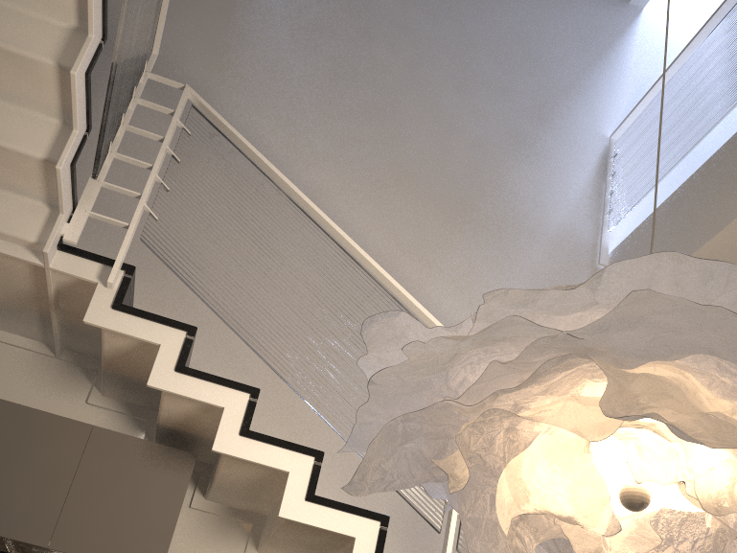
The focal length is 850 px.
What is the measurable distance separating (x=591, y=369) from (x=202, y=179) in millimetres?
2383

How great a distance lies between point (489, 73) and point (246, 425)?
11.0 feet

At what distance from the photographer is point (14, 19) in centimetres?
288

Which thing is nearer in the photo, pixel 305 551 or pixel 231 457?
pixel 231 457

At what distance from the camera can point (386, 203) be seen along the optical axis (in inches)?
193

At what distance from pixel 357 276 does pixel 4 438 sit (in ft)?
5.14

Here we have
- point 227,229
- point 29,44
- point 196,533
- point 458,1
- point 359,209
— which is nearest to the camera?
point 29,44

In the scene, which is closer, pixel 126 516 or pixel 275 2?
pixel 126 516

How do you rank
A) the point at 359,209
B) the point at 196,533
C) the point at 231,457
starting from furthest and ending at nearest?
the point at 359,209 → the point at 196,533 → the point at 231,457

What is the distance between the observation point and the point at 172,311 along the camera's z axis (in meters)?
4.21

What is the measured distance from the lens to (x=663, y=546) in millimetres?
1584

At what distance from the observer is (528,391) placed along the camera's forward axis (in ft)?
4.86

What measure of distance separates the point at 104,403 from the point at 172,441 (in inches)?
16.3

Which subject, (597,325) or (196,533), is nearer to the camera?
(597,325)

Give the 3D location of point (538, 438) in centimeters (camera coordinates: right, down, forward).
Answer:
(31, 29, 152)

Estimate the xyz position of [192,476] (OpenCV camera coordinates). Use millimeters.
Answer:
(-814, 922, 3843)

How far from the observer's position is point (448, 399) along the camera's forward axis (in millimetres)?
1554

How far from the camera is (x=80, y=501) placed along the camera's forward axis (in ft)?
10.9

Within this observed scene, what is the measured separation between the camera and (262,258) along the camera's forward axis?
340 centimetres

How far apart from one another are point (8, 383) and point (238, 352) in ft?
3.50

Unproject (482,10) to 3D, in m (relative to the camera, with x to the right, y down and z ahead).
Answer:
(0.76, -1.78, 5.89)

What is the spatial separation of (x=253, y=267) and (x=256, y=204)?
0.97 feet

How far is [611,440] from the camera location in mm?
1486
